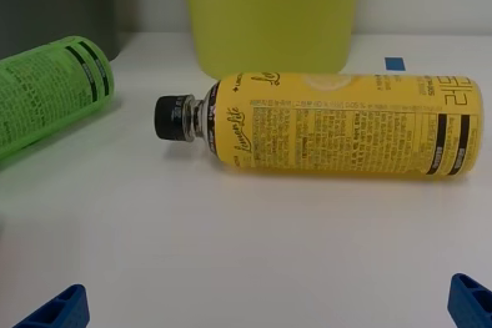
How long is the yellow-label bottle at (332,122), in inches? 8.1 in
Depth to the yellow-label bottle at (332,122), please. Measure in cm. 29.6 cm
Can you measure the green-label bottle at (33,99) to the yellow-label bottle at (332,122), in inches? 8.3 in
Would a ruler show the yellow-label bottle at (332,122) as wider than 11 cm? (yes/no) no
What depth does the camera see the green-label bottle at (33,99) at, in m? 0.344 m
